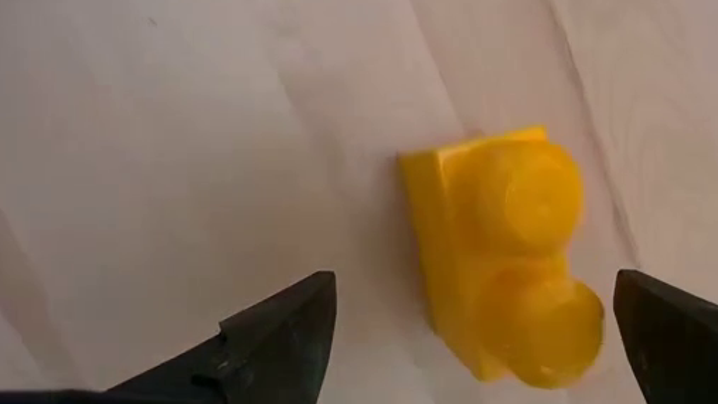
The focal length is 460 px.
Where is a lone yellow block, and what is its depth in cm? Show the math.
Location: (504, 255)
Edge pixels: (481, 138), (533, 386)
Size in the image = √((533 - 481)² + (386 - 138)²) = 253 px
Real size ≈ 6.0 cm
Depth = focal length · real size / size in the image = 460 · 6.0 / 253 = 10.9 cm
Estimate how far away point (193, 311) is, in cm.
13.5
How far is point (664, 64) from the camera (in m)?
0.169
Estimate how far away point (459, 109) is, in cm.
14.9
